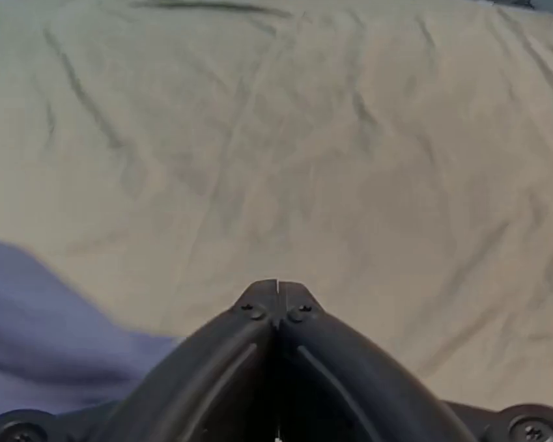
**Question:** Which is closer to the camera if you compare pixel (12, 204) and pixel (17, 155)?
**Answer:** pixel (12, 204)

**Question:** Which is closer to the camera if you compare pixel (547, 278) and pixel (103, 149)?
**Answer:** pixel (547, 278)

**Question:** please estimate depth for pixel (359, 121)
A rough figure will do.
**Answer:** 15 inches

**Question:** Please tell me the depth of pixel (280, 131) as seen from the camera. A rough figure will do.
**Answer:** 14 inches

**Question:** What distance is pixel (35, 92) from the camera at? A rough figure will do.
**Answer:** 16 inches

